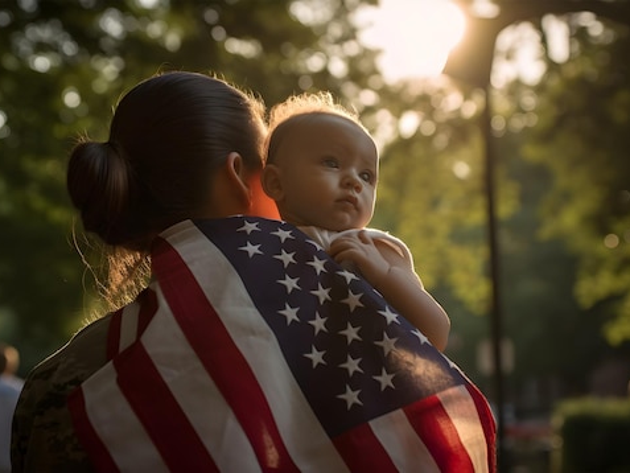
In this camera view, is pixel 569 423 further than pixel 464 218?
Yes

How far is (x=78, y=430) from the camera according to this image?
88.9 inches

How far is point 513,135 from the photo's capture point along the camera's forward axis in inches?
753

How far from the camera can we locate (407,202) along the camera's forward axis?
1825 centimetres

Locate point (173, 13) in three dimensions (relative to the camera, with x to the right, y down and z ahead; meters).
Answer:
(-1.62, -2.56, 13.81)

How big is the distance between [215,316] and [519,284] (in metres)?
50.1

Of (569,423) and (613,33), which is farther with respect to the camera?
(569,423)

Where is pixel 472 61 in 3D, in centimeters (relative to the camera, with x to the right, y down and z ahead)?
(132, -147, 1011)

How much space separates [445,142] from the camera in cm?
1674

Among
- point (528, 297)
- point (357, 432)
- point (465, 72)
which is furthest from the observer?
point (528, 297)

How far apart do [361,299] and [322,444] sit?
284 millimetres

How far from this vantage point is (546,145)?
17.9m

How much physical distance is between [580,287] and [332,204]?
19.8 metres

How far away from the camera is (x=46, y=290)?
829 inches

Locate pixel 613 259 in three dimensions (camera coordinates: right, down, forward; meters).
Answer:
(4.83, 0.37, 19.48)

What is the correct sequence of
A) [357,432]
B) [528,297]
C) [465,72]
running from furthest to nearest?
[528,297] > [465,72] > [357,432]

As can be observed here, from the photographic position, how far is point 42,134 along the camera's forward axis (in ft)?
52.5

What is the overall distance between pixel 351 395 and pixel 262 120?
742 millimetres

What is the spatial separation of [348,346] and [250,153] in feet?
1.86

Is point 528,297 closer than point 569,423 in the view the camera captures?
No

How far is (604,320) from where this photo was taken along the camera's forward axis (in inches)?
1988

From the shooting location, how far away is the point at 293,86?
1345 cm

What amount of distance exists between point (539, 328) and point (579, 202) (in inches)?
1336
